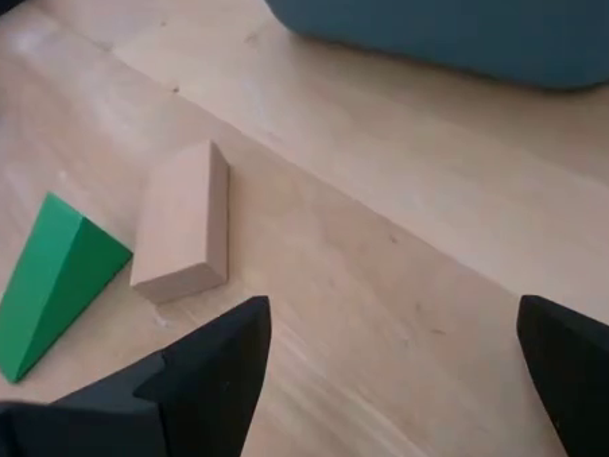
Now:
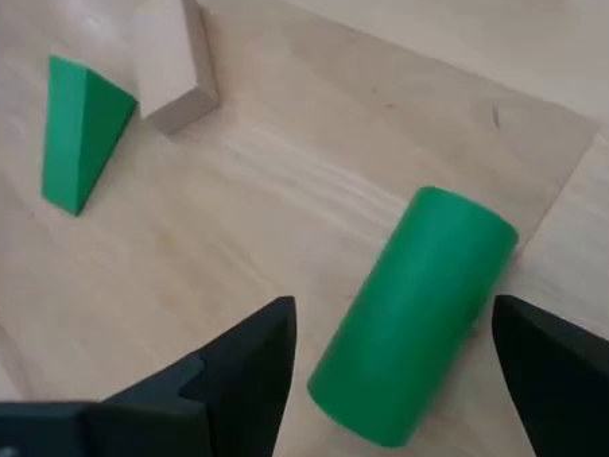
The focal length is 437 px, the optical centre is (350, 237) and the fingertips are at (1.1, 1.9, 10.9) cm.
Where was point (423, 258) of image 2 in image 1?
out of view
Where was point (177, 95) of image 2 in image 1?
[177, 268]
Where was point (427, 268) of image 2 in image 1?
out of view
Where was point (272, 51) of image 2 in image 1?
[300, 232]
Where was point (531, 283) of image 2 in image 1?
out of view
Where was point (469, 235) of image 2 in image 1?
out of view
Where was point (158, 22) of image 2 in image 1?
[179, 177]
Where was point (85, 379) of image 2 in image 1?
out of view
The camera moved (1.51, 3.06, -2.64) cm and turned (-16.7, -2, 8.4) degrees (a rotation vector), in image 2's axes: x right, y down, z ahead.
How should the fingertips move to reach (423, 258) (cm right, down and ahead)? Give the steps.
In image 1: out of view, so can't triangulate
Depth by eye: about 10.0 cm
Right of the camera = (x - centre x) * depth / focal length = (423 - 350) * 10.0 / 437 = 1.7 cm
Down from the camera = (y - centre y) * depth / focal length = (258 - 237) * 10.0 / 437 = 0.5 cm
From the fingertips = (right, down, depth) - fingertips = (1.7, 0.5, 10.0) - (1.1, 1.9, 10.9) = (0.6, -1.4, -0.9) cm
Would closing now pinch that exact spot? maybe
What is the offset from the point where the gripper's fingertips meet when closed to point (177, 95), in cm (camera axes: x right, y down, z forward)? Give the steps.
In image 1: (177, 268)
Lens distortion: small
Corrected for the turn = (177, 268) rotated by (16.7, 2, -8.4) degrees = (189, 164)
Parallax in y = 164 - 95 = 69 px
Pixels from centre = 164 - 237 = -73 px
Depth = (focal length * move down - pixels from centre * move ahead) / parallax = (437 * 3.06 - (-73) * (-2.64)) / 69 = (1337.22 - 192.72) / 69 = 1144.5 / 69 = 16.6 cm
Right of the camera = (x - centre x) * depth / focal length = (177 - 350) * 16.6 / 437 = -6.6 cm
Down from the camera = (y - centre y) * depth / focal length = (95 - 237) * 16.6 / 437 = -5.4 cm
From the fingertips = (right, down, depth) - fingertips = (-6.6, -5.4, 16.6) - (1.1, 1.9, 10.9) = (-7.7, -7.3, 5.7) cm
Would closing now pinch that exact spot? no
